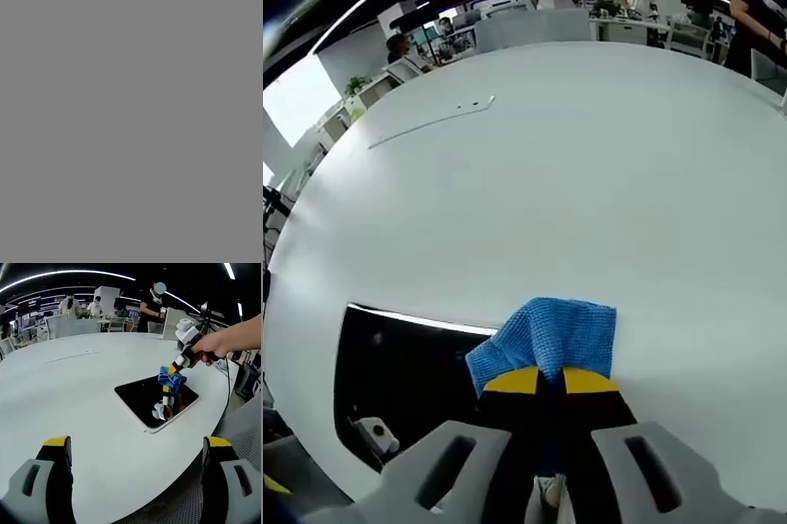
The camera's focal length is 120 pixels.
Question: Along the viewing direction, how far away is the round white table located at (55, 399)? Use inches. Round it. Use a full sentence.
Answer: The estimated depth of the round white table located at (55, 399) from the camera is 11 in.

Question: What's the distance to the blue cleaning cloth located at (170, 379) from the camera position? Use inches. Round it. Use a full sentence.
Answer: In this image, the depth of the blue cleaning cloth located at (170, 379) is roughly 14 in.

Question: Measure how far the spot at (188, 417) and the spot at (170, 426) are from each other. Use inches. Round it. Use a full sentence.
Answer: In the real scene, the spot at (188, 417) and the spot at (170, 426) are separated by 3 in, point to point.

